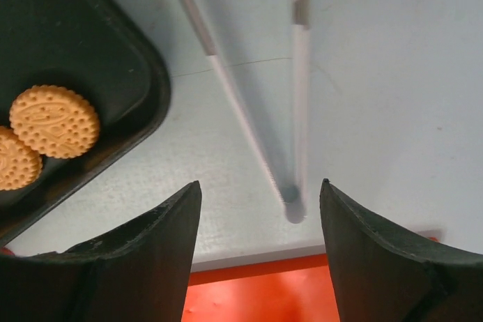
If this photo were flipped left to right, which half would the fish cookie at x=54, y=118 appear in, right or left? right
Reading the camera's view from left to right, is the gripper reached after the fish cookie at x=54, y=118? yes
